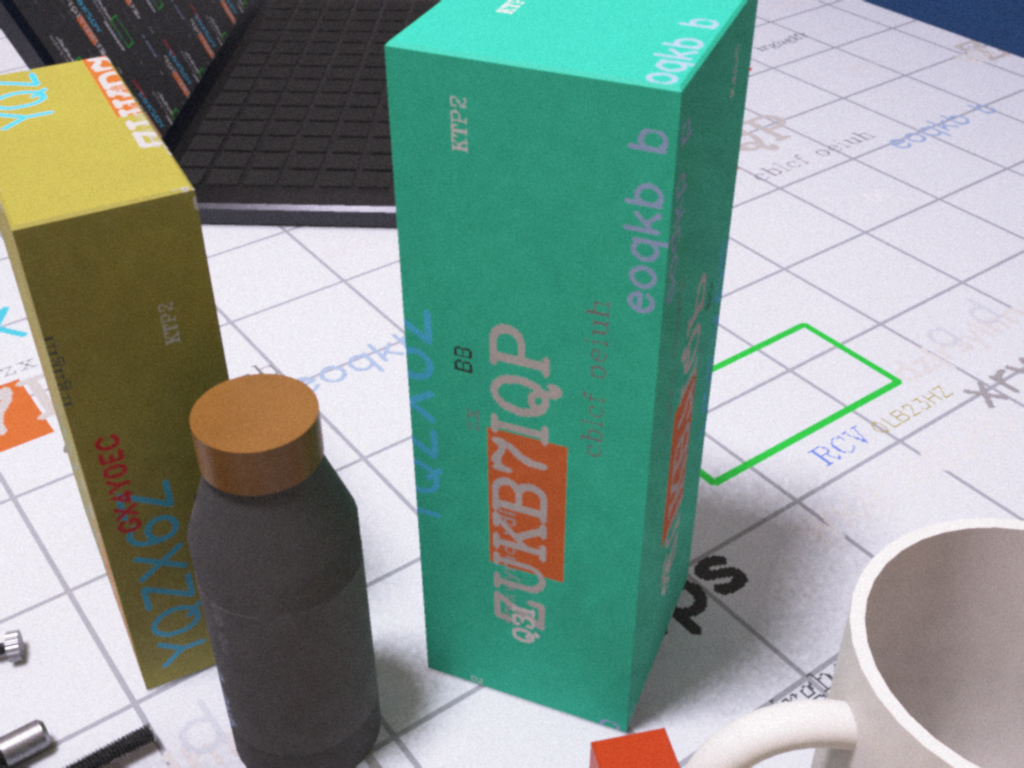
Relative to the camera, is the bottle at (282, 578) farther off than the surface at (999, 513)? Answer yes or no.
=> no
Please give distance of the box at (116, 332) from the bottle at (282, 578).
=> ~0.072m
Please determine whether the box at (116, 332) is closer to the camera than the surface at (12, 614). Answer yes or no.
=> yes
between the surface at (774, 235) and the surface at (215, 575) which is further from camera
=> the surface at (774, 235)
The surface at (774, 235) from the surface at (12, 614), distance?
=> ~0.376m
Estimate how far from the lens the surface at (186, 354) is.
=> ~0.303m
Quick check: how far is the surface at (999, 513) from the surface at (891, 554)?
=> ~0.174m
